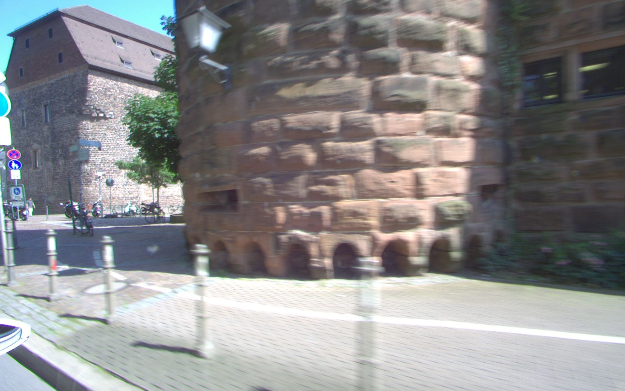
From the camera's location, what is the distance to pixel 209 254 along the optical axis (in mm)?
5533

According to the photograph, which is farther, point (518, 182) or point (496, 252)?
point (518, 182)

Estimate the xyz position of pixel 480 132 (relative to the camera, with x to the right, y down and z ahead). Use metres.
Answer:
(2.63, -1.05, 5.03)

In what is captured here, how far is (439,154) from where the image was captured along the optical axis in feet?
15.4

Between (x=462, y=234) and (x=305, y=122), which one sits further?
(x=462, y=234)

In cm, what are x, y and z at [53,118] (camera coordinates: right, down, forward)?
(-2835, -871, 3489)

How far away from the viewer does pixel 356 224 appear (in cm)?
453

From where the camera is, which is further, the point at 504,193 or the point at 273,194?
the point at 504,193

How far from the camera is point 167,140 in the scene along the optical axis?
15.5 m

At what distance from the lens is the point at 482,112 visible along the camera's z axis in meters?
5.07

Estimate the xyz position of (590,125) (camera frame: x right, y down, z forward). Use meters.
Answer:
(4.62, -1.22, 5.32)

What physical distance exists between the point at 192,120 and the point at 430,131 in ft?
13.2

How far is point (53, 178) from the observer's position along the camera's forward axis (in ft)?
115

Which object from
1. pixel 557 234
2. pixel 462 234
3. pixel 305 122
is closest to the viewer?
pixel 305 122

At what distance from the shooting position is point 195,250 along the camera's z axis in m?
5.99

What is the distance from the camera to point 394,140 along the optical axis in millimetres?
4509

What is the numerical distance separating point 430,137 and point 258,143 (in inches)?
100

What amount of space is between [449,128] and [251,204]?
3.16 m

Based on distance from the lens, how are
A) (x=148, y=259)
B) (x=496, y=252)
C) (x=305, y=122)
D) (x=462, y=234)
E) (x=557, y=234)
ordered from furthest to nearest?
(x=148, y=259) > (x=557, y=234) > (x=496, y=252) > (x=462, y=234) > (x=305, y=122)

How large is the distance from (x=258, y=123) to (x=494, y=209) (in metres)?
4.20

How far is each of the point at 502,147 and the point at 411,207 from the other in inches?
84.3

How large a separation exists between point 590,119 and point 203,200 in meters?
6.72

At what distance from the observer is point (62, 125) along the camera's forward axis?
34134 millimetres
